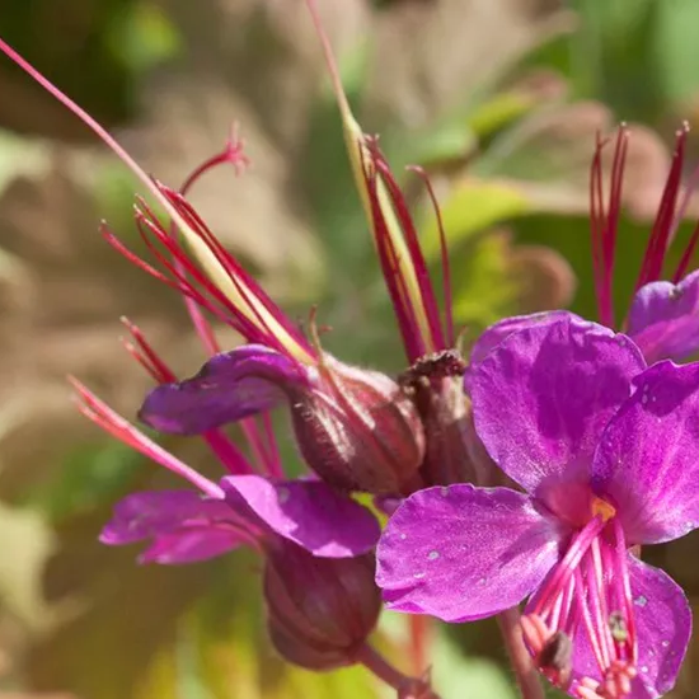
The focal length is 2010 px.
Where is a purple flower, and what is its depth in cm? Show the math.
Position in the image: (262, 522)
Endpoints: (73, 381), (375, 625)
Size in pixels = √((375 - 73)² + (625 - 381)²) = 388 px
Physical size ≈ 2.6 cm
Distance = focal length · physical size / size in pixels = 2010 · 2.6 / 388 = 13.5 cm
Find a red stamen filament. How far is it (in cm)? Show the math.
Position in the image: (416, 261)
Endpoints: (370, 139), (431, 350)
Size in pixels = √((431 - 370)² + (350 - 139)²) = 220 px
Physical size ≈ 1.5 cm
Distance = focal length · physical size / size in pixels = 2010 · 1.5 / 220 = 13.7 cm
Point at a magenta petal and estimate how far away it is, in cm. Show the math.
Position in the image: (463, 552)
Endpoints: (378, 568), (559, 534)
Size in pixels = √((559 - 378)² + (568 - 534)²) = 184 px
Physical size ≈ 1.1 cm
Distance = focal length · physical size / size in pixels = 2010 · 1.1 / 184 = 12.0 cm
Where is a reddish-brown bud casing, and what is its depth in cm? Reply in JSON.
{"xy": [359, 430], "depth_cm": 13.3}
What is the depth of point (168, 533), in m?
0.137
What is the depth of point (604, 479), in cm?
12.7
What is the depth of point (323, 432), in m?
0.133
